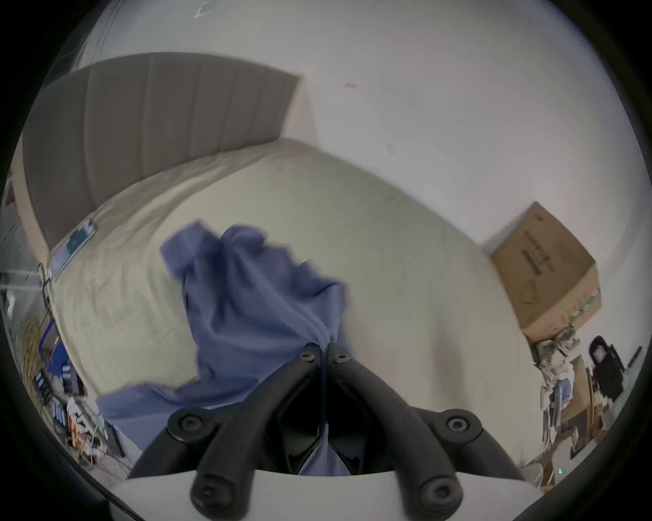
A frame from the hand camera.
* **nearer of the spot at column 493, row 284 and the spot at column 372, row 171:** spot at column 493, row 284
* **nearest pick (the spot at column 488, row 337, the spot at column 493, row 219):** spot at column 488, row 337
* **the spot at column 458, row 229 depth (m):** 0.968
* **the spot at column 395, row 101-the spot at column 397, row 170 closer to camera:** spot at column 395, row 101
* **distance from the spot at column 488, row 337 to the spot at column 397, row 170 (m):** 0.872
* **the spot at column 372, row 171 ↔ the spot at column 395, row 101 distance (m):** 0.408
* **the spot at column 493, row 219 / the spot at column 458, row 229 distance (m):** 0.247
